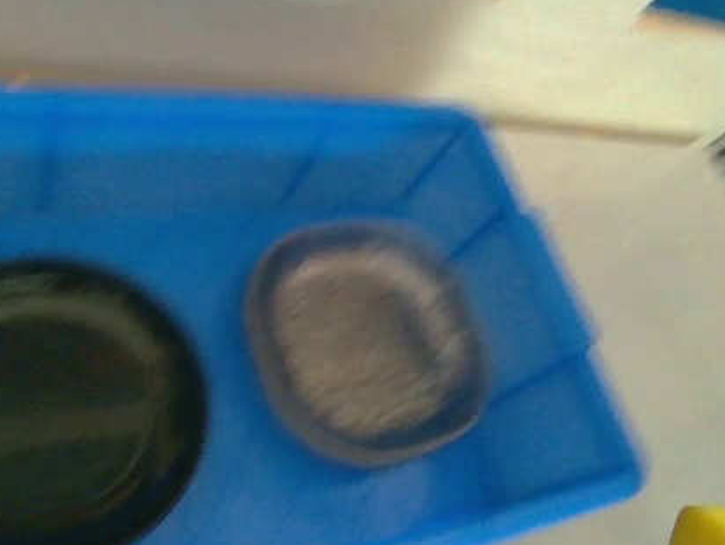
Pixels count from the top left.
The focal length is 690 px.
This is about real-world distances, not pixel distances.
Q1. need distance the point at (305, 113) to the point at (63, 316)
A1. Straight line: 0.164 m.

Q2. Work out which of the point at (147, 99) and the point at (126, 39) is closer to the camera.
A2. Closer: the point at (147, 99)

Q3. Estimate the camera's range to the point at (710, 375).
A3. I'd estimate 0.567 m.

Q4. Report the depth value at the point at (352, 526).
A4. Somewhere near 0.365 m.

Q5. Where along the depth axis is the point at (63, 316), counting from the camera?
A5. Close to 0.330 m.

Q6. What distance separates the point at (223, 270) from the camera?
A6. Depth: 0.405 m.

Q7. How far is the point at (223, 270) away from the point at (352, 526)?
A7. About 0.162 m apart.

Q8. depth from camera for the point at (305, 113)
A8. It's about 0.370 m away.

